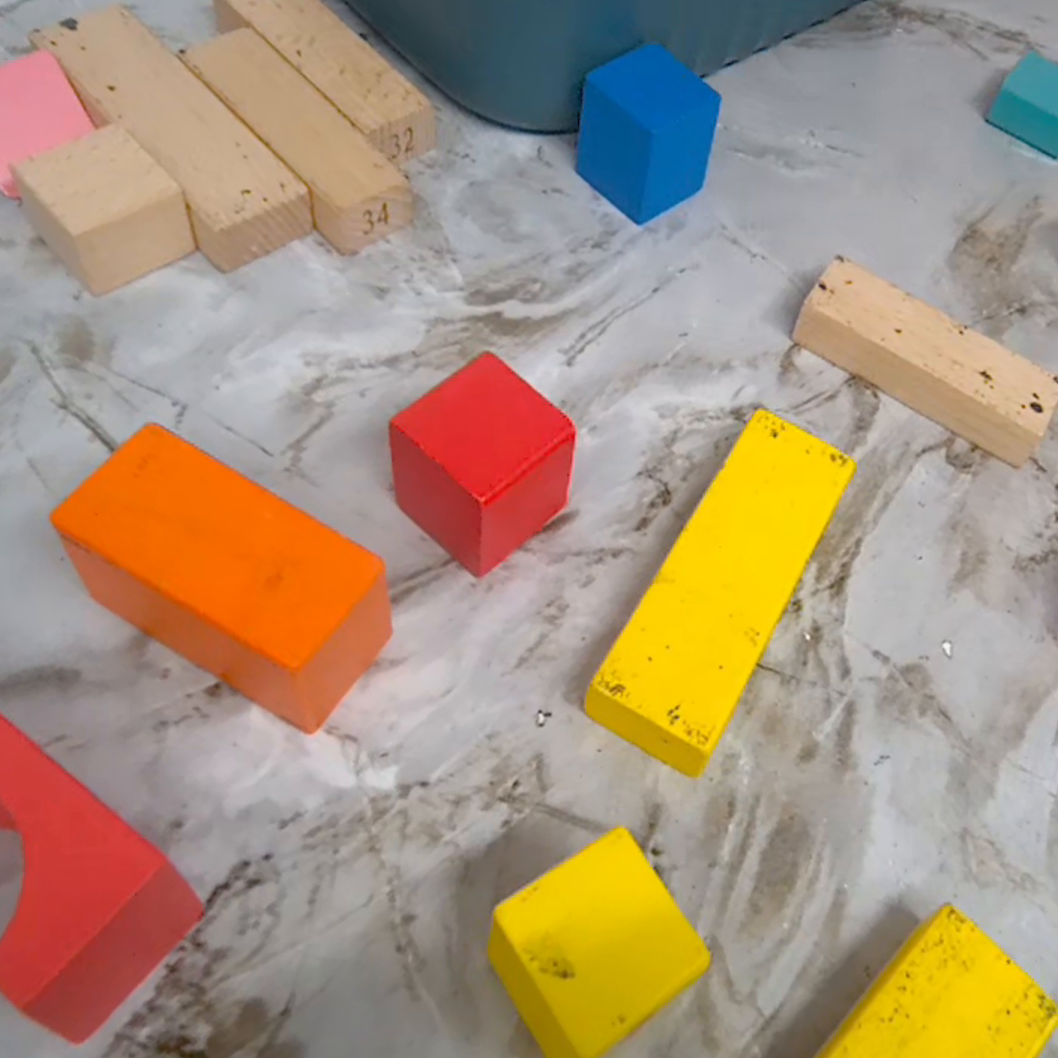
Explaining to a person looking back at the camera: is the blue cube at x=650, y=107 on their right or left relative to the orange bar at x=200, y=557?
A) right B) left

B

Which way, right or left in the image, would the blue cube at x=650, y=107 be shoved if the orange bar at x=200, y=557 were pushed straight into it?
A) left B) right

B

